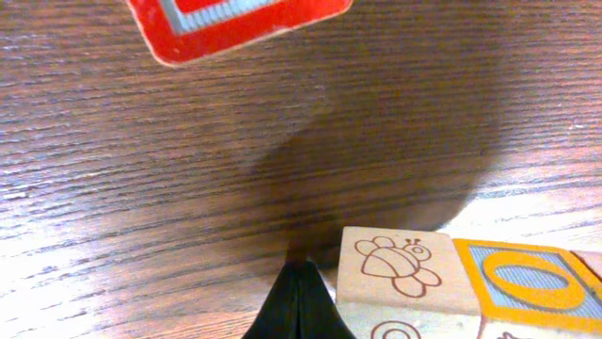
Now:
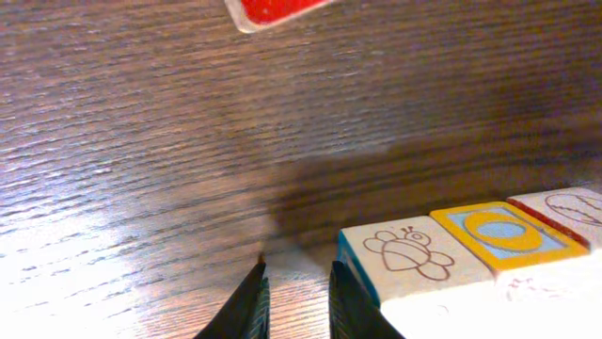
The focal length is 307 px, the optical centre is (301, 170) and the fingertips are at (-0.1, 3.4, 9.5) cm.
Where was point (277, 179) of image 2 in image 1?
[214, 209]
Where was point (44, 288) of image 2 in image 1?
out of view
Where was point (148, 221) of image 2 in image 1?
[70, 250]
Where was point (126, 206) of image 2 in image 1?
[44, 234]
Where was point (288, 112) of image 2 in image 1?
[227, 141]
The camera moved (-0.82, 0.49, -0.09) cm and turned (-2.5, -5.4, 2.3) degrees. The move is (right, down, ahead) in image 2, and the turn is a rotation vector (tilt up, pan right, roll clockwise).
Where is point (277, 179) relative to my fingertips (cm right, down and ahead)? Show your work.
Match in image 1: (214, 209)
Lens distortion: small
Corrected for the turn = (214, 209) rotated by (2.5, 5.4, -2.3) degrees = (246, 198)
Shift in x = 246 - 277 = -31 px
Pixels from centre = 246 - 301 = -55 px
Depth = (focal length * move right - pixels from centre * move ahead) / shift = (307 * (-0.82) - (-55) * (-0.09)) / (-31) = (-251.74 - 4.95) / (-31) = -256.69 / (-31) = 8.3 cm
Right of the camera = (x - centre x) * depth / focal length = (277 - 301) * 8.3 / 307 = -0.6 cm
Down from the camera = (y - centre y) * depth / focal length = (179 - 170) * 8.3 / 307 = 0.2 cm
Offset = (right, down, depth) - fingertips = (-0.6, 0.2, 8.3) - (-0.1, 3.4, 9.5) = (-0.5, -3.2, -1.2) cm
Between the fingers? no
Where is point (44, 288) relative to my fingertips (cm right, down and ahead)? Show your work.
Match in image 1: out of view, so can't triangulate
Depth by eye: about 8.4 cm
Right of the camera = (x - centre x) * depth / focal length = (44 - 301) * 8.4 / 307 = -7.0 cm
Down from the camera = (y - centre y) * depth / focal length = (288 - 170) * 8.4 / 307 = 3.2 cm
Offset = (right, down, depth) - fingertips = (-7.0, 3.2, 8.4) - (-0.1, 3.4, 9.5) = (-6.9, -0.2, -1.1) cm
Between the fingers? no
